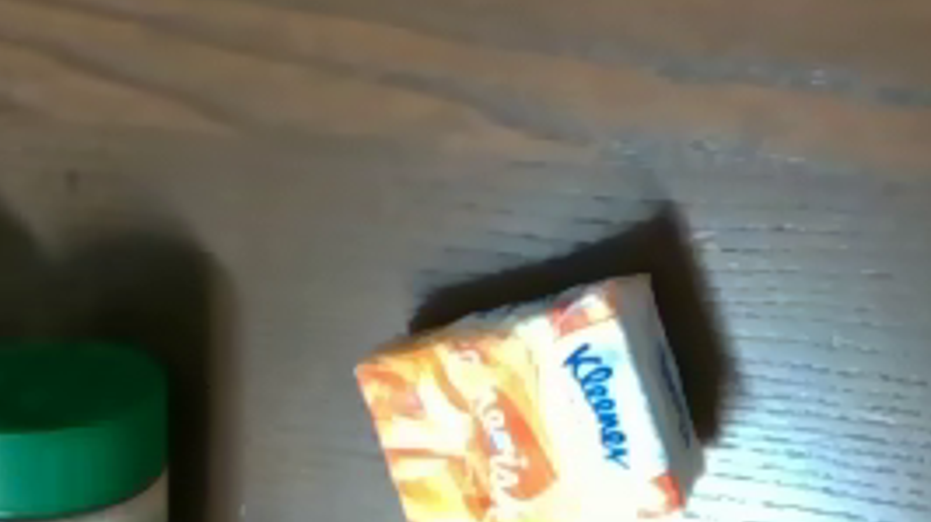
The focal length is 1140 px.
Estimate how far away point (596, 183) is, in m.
0.275
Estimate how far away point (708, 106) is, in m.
0.262
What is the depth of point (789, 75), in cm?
25.4
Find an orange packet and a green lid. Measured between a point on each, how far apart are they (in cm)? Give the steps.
Orange packet: pixel (530, 415), depth ≈ 25.8 cm
Green lid: pixel (33, 439), depth ≈ 27.7 cm
Gap across the image ≈ 12.3 cm
Depth gap = 27.7 − 25.8 = 1.9 cm
Total distance = √(gap across the image² + depth gap²) = √(12.3² + 1.9²) = 12.4 cm
